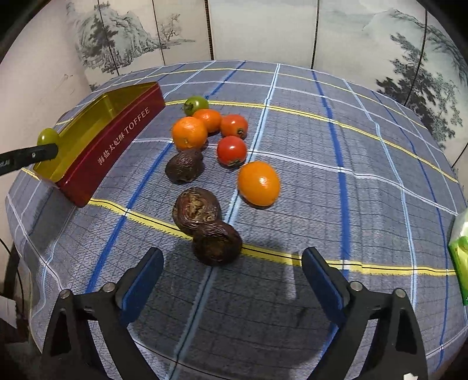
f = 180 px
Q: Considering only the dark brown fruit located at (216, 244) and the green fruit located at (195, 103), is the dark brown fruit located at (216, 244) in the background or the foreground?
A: the foreground
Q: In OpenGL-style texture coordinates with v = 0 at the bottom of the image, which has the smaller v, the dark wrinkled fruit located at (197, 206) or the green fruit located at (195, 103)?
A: the dark wrinkled fruit
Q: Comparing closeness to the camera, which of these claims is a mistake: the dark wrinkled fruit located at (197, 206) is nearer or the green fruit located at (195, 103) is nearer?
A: the green fruit is nearer
